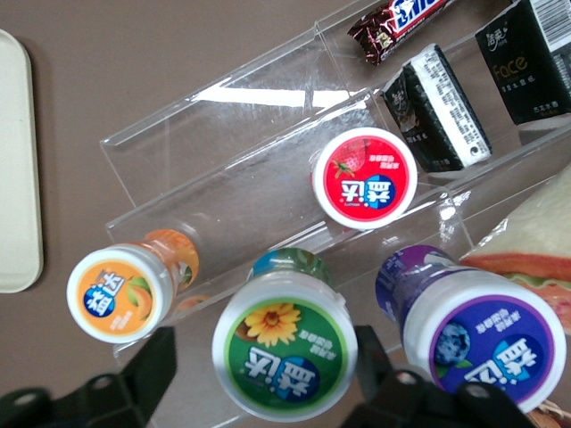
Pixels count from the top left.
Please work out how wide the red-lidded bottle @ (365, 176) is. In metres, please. 0.055 metres
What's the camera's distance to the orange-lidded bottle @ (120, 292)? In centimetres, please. 18.8 centimetres
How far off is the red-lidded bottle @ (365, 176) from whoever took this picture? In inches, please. 7.1 inches
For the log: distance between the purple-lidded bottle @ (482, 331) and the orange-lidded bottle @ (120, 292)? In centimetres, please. 17.5 centimetres
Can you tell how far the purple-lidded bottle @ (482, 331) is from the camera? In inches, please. 4.8 inches
